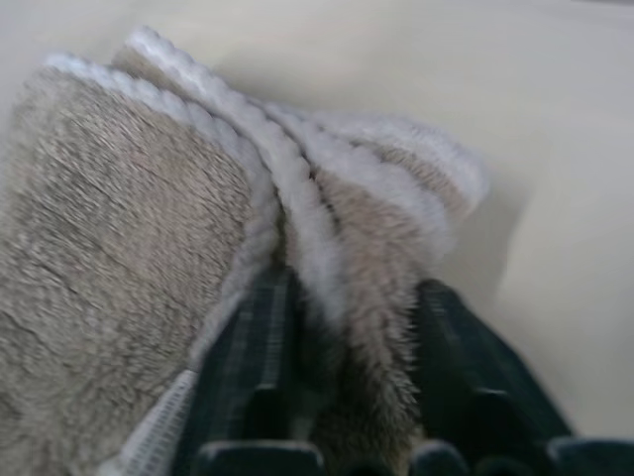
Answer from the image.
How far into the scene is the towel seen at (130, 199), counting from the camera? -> ~4.0 inches.
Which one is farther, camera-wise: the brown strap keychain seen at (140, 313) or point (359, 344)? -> Not visible.
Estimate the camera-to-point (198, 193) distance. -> ~3.9 inches.
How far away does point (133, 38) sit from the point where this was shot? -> ~4.6 inches.
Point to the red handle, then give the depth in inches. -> Red handle not visible.
